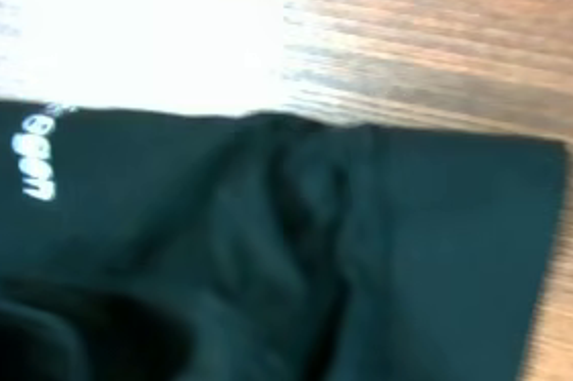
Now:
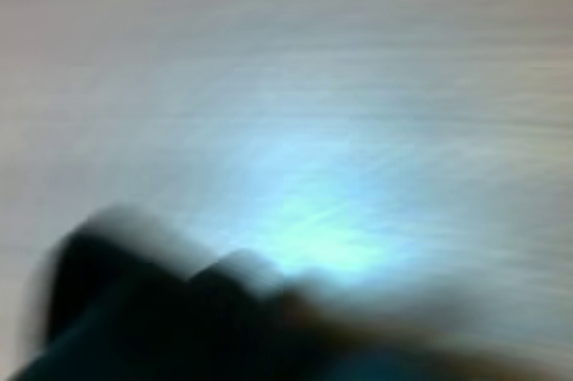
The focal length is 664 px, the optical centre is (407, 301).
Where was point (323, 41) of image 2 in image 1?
out of view
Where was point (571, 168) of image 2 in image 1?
out of view
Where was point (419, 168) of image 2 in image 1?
out of view
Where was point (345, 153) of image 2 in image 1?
out of view
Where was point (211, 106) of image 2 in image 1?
out of view
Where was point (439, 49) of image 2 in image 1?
out of view
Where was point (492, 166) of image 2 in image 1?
out of view
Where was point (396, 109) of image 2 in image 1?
out of view
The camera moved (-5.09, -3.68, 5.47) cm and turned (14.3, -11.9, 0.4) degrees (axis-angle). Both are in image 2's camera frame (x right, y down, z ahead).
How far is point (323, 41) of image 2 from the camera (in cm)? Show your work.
Match in image 1: out of view, so can't triangulate
Estimated depth ≈ 25.0 cm
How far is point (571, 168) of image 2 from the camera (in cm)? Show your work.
Match in image 1: out of view, so can't triangulate
Estimated depth ≈ 20.6 cm
